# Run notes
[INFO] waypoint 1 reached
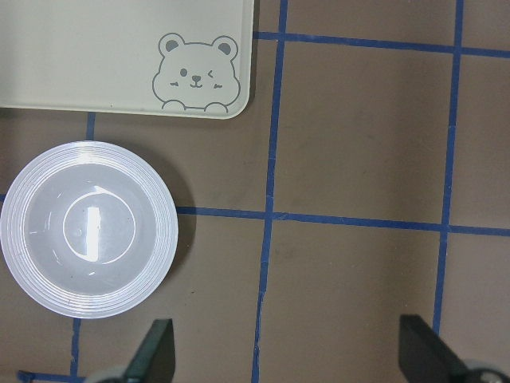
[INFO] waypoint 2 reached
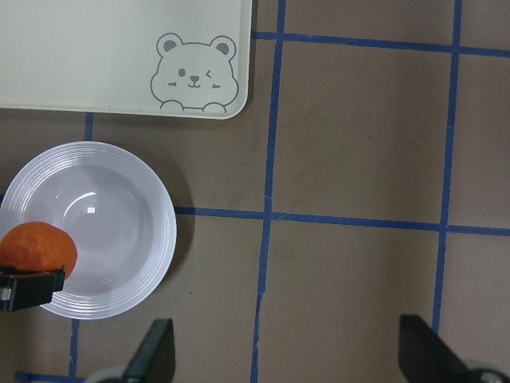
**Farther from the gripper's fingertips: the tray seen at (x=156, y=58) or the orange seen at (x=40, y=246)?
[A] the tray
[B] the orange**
A

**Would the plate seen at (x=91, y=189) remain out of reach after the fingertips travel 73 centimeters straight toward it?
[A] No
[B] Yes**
A

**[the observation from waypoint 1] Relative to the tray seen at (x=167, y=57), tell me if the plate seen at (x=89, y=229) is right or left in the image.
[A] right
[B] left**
B

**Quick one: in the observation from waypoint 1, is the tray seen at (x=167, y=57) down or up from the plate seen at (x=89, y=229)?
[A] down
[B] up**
B

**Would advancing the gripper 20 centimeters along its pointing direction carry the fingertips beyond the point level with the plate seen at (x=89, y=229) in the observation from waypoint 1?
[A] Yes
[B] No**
B

